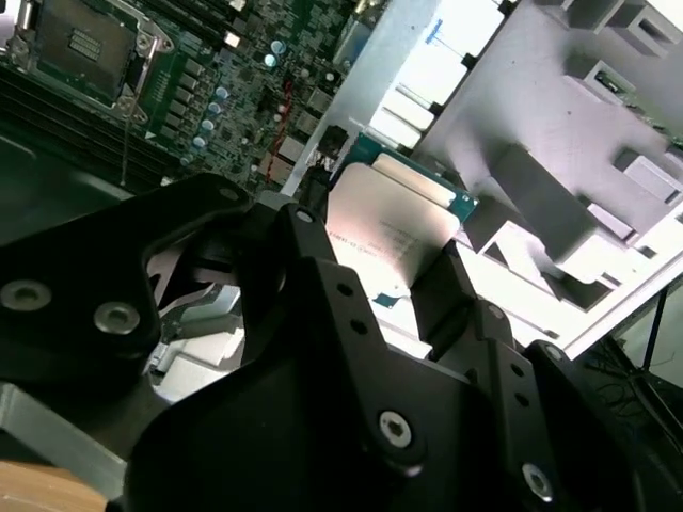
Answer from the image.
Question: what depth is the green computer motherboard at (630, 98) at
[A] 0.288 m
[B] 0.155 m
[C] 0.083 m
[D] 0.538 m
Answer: [A] 0.288 m

